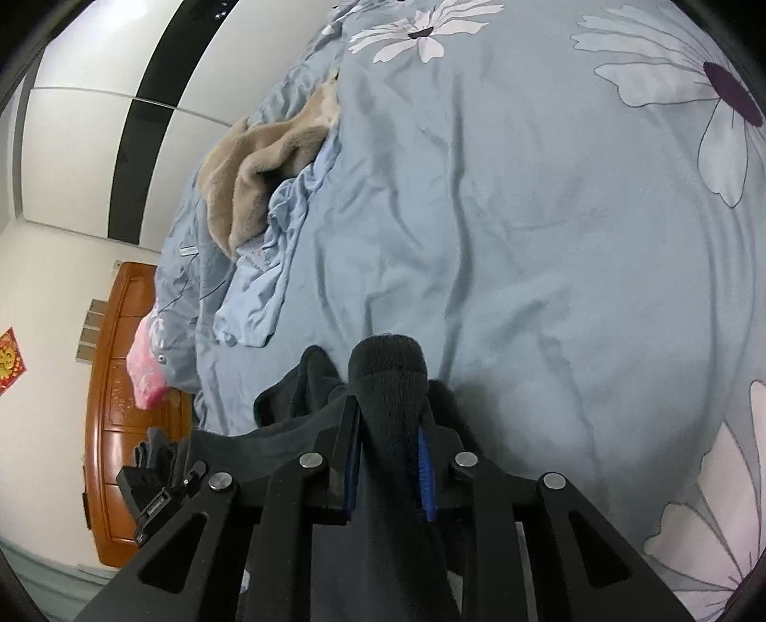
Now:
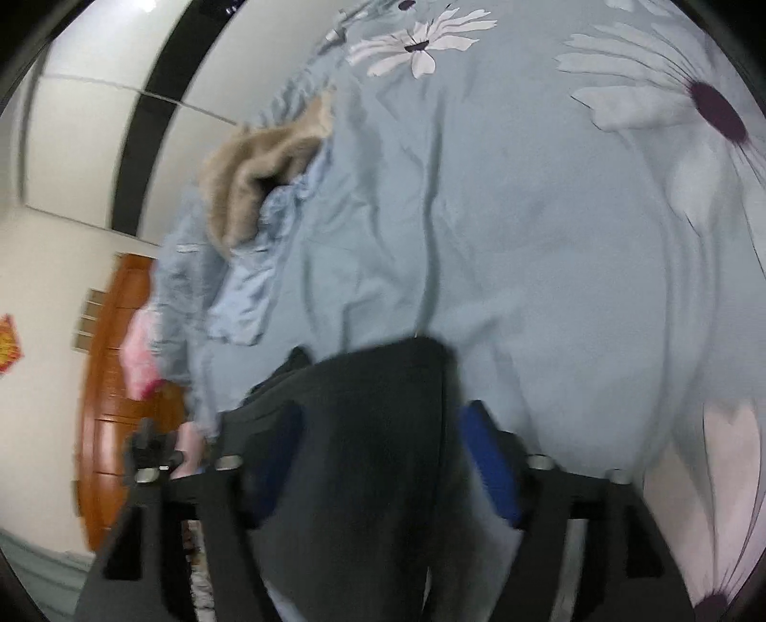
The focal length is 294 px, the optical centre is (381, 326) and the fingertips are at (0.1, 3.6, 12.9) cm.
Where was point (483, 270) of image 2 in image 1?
[521, 250]
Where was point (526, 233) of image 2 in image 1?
[564, 210]
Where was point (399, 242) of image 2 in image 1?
[426, 225]
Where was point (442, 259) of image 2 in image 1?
[475, 240]
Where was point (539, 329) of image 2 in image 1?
[586, 311]
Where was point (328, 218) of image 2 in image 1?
[343, 205]
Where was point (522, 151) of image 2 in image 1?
[551, 127]
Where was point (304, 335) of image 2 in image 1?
[320, 332]
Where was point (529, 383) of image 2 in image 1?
[579, 369]
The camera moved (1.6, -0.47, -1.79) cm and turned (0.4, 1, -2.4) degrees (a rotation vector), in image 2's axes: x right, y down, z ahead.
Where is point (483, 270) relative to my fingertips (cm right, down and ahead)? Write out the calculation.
Same point in image 1: (521, 250)
Lens distortion: too large to triangulate
Estimated depth ≈ 16.3 cm
Right of the camera ≈ 6.0 cm
Down from the camera ≈ -3.3 cm
Offset = (right, down, depth) - fingertips = (6.0, -3.3, 16.3) - (0.1, 3.6, 12.9) = (5.9, -6.9, 3.4) cm
Is that point where the fingertips would close? no
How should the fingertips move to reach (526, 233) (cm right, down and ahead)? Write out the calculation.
Same point in image 1: (564, 210)
Lens distortion: too large to triangulate
Estimated depth ≈ 14.3 cm
Right of the camera ≈ 8.0 cm
Down from the camera ≈ -5.2 cm
Offset = (right, down, depth) - fingertips = (8.0, -5.2, 14.3) - (0.1, 3.6, 12.9) = (7.9, -8.8, 1.4) cm
Is that point where the fingertips would close? no
